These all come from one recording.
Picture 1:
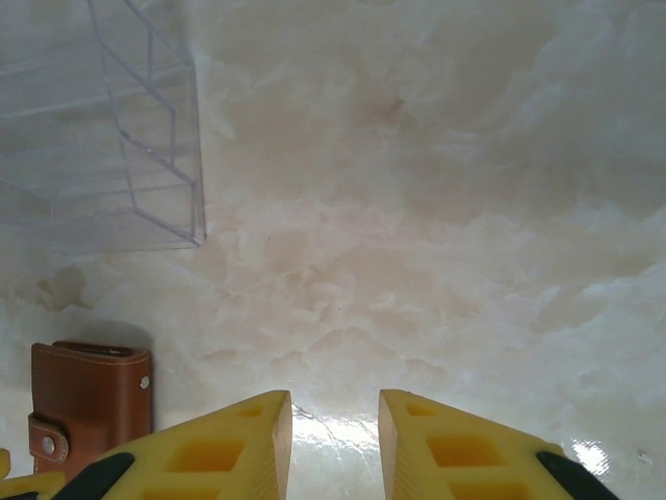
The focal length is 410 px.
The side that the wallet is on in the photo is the left.
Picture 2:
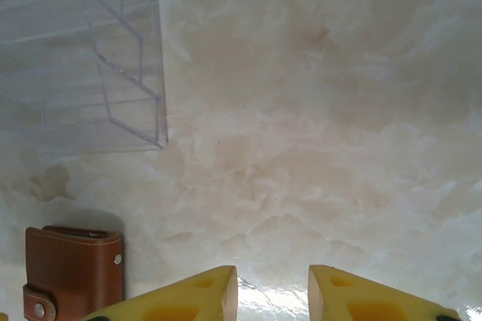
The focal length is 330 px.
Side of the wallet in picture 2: left.
